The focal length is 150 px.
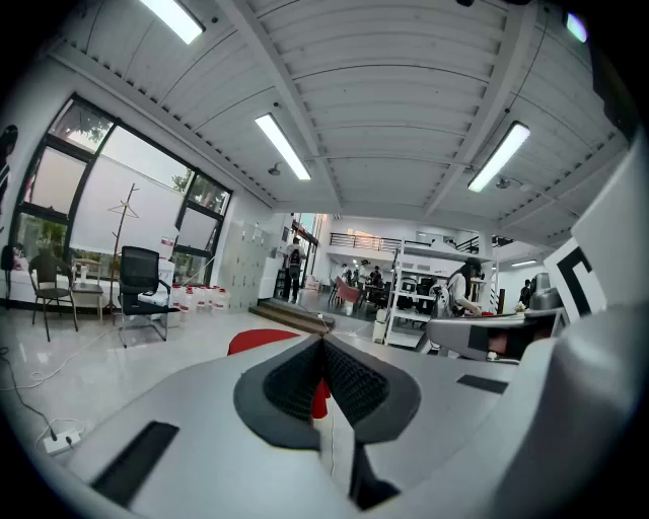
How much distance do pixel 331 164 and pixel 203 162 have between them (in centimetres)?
225.6

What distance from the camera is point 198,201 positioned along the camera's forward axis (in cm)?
231.3

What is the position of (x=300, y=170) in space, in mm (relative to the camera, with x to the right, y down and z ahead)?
(-278, -1353, 1989)

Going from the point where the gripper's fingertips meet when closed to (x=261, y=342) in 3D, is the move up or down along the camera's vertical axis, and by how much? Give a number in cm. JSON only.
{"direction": "down", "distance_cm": 37.9}

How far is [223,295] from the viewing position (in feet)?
7.877

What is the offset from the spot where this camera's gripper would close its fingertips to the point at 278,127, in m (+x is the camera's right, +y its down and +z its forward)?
(-0.444, -1.497, 1.144)

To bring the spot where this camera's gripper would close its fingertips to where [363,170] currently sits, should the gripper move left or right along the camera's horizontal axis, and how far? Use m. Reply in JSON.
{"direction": "right", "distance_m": 0.706}

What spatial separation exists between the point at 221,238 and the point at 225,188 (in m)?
1.107

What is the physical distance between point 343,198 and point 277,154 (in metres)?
1.690

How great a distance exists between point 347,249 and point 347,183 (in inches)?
136.15

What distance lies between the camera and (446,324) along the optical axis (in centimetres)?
11.8

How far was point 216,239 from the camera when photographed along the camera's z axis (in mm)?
2834

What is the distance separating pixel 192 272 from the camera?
248.4 cm

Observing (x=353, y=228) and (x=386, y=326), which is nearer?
(x=386, y=326)

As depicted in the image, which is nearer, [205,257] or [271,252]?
[205,257]

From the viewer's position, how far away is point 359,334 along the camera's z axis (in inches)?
116.24

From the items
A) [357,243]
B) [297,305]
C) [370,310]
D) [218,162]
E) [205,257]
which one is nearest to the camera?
[218,162]

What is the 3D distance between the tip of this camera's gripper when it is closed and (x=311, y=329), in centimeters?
277.2

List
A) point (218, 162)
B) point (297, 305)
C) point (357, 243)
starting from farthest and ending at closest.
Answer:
point (357, 243), point (297, 305), point (218, 162)

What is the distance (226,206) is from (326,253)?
4124mm

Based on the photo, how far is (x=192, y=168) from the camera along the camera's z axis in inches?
78.38

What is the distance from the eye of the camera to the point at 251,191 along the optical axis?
307.5 cm

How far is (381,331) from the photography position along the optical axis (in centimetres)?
255.3

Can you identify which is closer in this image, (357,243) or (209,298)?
(209,298)

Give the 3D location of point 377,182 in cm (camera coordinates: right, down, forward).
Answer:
(103.7, -146.8, 245.6)

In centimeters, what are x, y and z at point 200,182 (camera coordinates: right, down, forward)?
(-225.0, -154.0, 223.9)

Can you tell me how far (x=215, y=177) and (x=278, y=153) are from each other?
1.429 meters
